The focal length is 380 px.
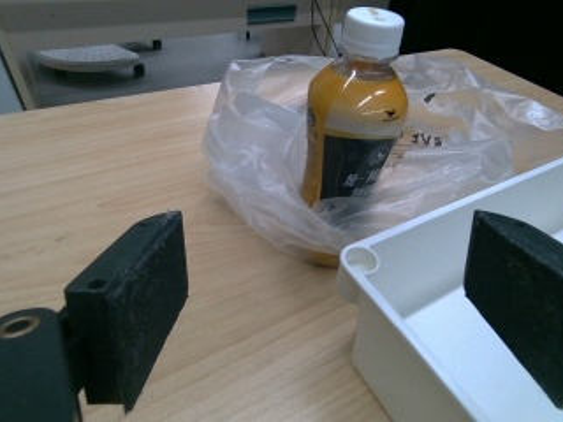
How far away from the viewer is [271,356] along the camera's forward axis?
22.9 cm

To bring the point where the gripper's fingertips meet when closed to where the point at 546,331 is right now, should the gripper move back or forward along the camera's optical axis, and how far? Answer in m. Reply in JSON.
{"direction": "back", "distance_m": 0.040}

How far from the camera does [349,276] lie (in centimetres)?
17.9

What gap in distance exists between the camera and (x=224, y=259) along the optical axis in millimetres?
282

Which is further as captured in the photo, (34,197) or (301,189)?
(34,197)

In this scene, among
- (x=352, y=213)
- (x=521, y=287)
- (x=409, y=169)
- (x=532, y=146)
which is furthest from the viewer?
(x=532, y=146)

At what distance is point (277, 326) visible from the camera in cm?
24.4

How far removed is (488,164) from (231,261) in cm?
18.2

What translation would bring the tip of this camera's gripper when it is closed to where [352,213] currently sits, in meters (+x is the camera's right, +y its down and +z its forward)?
(0.028, -0.006, 0.098)

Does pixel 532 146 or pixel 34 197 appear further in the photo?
pixel 532 146

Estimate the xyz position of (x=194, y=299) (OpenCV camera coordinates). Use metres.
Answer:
(-0.058, 0.059, 0.254)

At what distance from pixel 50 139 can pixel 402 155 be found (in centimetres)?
33.1

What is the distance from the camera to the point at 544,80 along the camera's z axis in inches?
50.11

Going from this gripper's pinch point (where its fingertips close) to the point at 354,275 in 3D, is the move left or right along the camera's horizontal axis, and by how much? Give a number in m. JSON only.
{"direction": "right", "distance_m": 0.023}

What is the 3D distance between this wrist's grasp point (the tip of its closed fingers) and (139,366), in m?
0.060

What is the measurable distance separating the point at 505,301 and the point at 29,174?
370mm

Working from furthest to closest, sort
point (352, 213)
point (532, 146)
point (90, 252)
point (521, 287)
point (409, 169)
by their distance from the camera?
point (532, 146) → point (90, 252) → point (409, 169) → point (352, 213) → point (521, 287)

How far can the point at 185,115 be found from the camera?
0.429 metres

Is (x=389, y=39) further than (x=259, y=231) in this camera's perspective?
No

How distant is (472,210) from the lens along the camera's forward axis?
0.231 m

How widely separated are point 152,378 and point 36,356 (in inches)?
7.10

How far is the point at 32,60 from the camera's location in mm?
1820

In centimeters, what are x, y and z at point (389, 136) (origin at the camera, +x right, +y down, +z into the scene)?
(6.0, -4.1, 21.0)

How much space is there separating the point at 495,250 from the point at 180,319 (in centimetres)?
20.2

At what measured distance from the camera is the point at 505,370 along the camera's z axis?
23.2cm

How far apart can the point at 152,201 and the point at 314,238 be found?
6.69 inches

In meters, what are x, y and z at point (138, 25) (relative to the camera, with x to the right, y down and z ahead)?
(-0.484, -0.628, 1.293)
